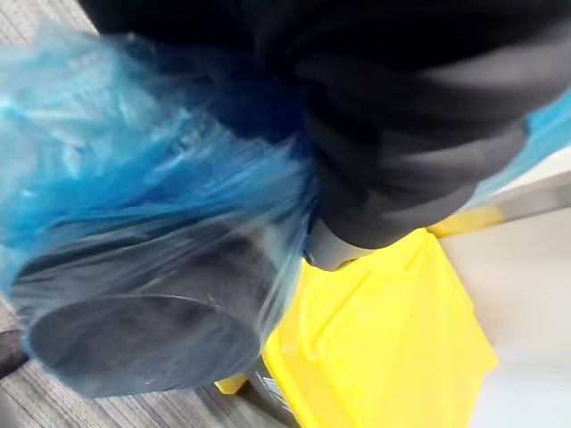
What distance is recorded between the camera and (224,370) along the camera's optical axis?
0.118 metres

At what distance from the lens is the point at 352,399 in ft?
0.742

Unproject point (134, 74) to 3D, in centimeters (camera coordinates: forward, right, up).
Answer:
(10.4, -6.1, 5.7)

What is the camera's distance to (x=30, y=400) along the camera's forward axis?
1.438 feet

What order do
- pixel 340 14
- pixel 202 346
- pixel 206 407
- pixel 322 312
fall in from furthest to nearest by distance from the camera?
pixel 206 407 > pixel 322 312 > pixel 202 346 > pixel 340 14

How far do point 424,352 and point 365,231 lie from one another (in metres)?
0.279

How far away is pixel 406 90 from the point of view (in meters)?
0.047

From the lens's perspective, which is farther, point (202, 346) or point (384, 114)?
point (202, 346)

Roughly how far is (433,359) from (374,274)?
0.123 metres

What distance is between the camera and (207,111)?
0.097m

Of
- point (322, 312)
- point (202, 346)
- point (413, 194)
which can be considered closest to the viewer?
point (413, 194)

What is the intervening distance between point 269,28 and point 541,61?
0.156 feet

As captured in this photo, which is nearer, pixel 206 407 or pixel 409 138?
pixel 409 138

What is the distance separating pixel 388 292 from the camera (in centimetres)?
28.6

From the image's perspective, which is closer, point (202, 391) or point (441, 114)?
point (441, 114)

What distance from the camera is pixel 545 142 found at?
0.622 feet

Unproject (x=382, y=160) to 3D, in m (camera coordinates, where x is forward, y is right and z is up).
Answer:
(0.061, 0.020, 0.014)

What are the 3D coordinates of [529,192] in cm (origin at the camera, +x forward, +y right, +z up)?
(31.9, 28.2, 3.5)

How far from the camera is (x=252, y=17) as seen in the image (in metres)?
0.054

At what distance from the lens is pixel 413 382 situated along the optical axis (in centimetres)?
27.1

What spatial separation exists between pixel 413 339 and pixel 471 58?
1.003 feet

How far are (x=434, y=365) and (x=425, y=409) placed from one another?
48mm

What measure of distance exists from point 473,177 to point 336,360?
0.684 feet
